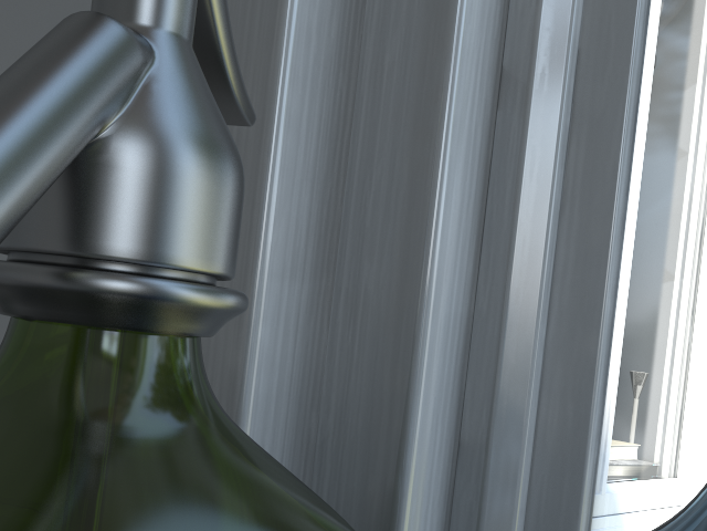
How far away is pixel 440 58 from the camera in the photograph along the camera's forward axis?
0.91 feet

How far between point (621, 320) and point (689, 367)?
0.08ft

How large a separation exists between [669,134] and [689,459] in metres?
0.09

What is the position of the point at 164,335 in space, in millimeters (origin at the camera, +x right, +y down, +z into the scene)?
(-716, 266, 3688)

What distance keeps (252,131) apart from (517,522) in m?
0.14

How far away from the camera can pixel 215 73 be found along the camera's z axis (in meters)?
0.23

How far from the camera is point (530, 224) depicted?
0.28m

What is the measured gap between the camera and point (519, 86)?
0.29 metres

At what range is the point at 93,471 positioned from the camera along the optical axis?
5505 millimetres

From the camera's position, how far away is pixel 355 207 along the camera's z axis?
0.96 feet

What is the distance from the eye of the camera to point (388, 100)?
0.95ft

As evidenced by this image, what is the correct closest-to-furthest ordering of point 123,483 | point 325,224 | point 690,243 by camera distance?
point 690,243
point 325,224
point 123,483

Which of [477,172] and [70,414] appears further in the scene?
[70,414]

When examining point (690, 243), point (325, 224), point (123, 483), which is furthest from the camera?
point (123, 483)

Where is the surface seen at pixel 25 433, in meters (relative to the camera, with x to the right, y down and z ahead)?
(-1.07, 0.55, 3.18)

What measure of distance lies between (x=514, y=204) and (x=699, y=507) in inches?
79.6

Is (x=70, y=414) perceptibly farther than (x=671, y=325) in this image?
Yes

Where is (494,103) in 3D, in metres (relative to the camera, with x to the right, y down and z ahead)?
(0.04, -0.05, 0.29)

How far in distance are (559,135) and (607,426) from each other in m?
0.08

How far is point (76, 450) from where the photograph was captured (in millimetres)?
3489

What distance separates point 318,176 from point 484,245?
5 cm

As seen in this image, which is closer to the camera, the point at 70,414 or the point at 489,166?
the point at 489,166

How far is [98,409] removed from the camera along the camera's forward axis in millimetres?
5932
